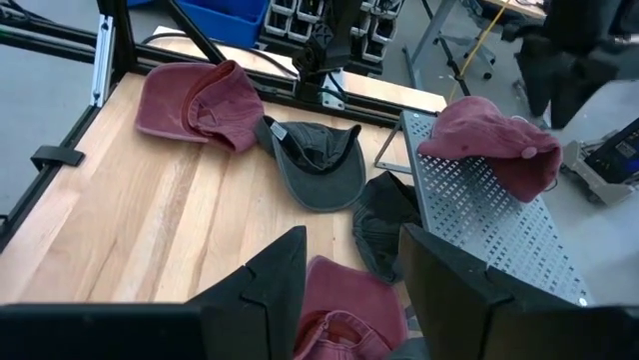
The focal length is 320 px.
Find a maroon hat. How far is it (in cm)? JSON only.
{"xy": [201, 104], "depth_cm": 59.7}
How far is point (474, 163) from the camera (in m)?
0.515
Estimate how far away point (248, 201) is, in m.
0.523
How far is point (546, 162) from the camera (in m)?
0.417
